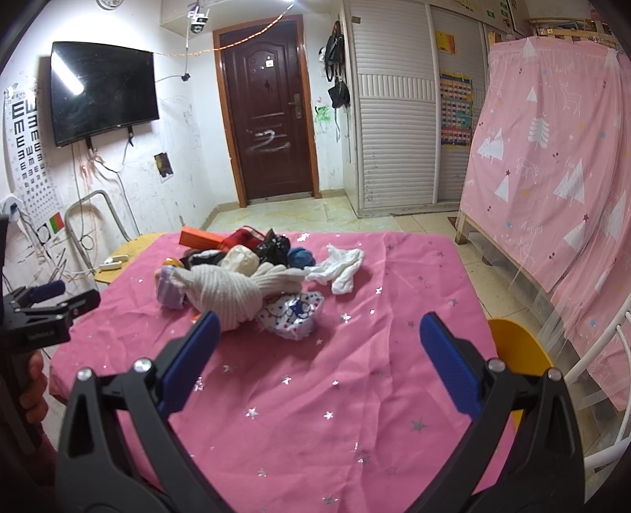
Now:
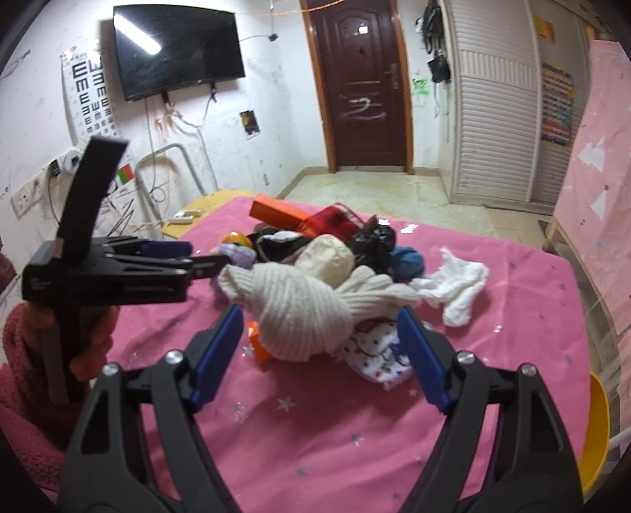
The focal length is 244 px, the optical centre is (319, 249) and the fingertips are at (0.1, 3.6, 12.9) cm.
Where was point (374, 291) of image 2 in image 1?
[272, 273]
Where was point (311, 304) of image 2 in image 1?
[231, 284]
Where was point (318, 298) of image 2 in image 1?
[236, 280]
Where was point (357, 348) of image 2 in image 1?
[269, 314]
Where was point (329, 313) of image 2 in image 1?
[244, 288]
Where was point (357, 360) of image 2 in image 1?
[271, 321]
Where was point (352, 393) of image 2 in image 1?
[275, 349]
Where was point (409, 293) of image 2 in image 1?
[298, 271]
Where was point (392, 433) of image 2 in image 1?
[311, 370]
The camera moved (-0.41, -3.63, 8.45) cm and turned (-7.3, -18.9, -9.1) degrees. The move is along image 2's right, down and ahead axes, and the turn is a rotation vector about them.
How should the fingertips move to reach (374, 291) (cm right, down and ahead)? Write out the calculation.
Same point in image 1: (272, 273)
Lens distortion: small
Without the rotation = (272, 273) rotated by (7.3, 18.9, 9.1) degrees = (352, 240)
Shift in y = 240 - 291 = -51 px
Pixels from centre = 240 - 249 = -9 px
Depth = (focal length · move down - pixels from centre · move ahead) / shift = (244 · (-3.63) - (-9) · 8.45) / (-51) = (-885.72 - (-76.05)) / (-51) = -809.67 / (-51) = 15.9 cm
Right of the camera ≈ 3.6 cm
Down from the camera ≈ 2.9 cm
From the fingertips = (right, down, depth) - fingertips = (3.6, 2.9, 15.9) - (0.1, 3.6, 12.9) = (3.5, -0.7, 3.0) cm
Would closing now pinch that exact spot? no
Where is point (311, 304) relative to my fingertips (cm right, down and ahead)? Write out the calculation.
Same point in image 1: (231, 284)
Lens distortion: small
Without the rotation = (231, 284) rotated by (7.3, 18.9, 9.1) degrees = (313, 244)
Shift in y = 244 - 304 = -60 px
Pixels from centre = 244 - 249 = -5 px
Depth = (focal length · move down - pixels from centre · move ahead) / shift = (244 · (-3.63) - (-5) · 8.45) / (-60) = (-885.72 - (-42.25)) / (-60) = -843.47 / (-60) = 14.1 cm
Right of the camera = (x - centre x) · depth / focal length = (311 - 319) · 14.1 / 244 = -0.5 cm
Down from the camera = (y - centre y) · depth / focal length = (304 - 249) · 14.1 / 244 = 3.2 cm
From the fingertips = (right, down, depth) - fingertips = (-0.5, 3.2, 14.1) - (0.1, 3.6, 12.9) = (-0.6, -0.4, 1.2) cm
Would closing now pinch that exact spot? maybe
